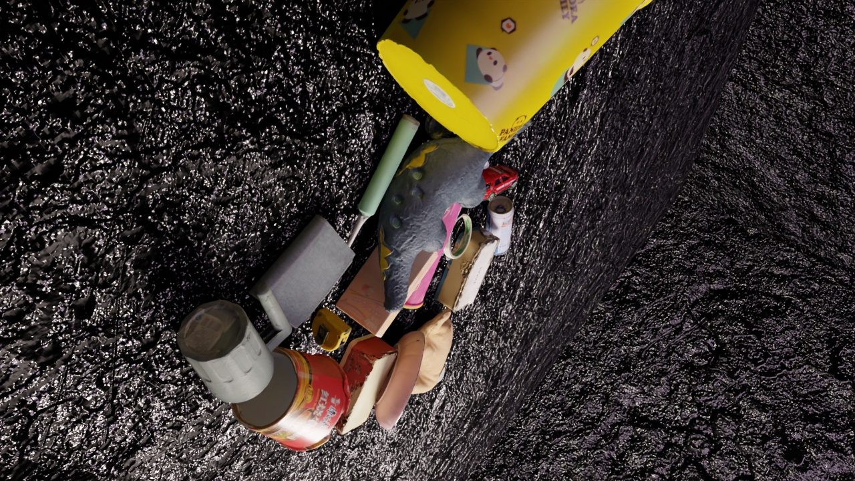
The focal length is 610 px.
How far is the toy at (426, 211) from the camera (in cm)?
88.0
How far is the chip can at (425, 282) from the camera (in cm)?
99.8
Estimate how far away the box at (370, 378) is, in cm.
108.8
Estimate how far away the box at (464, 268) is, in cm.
124.4
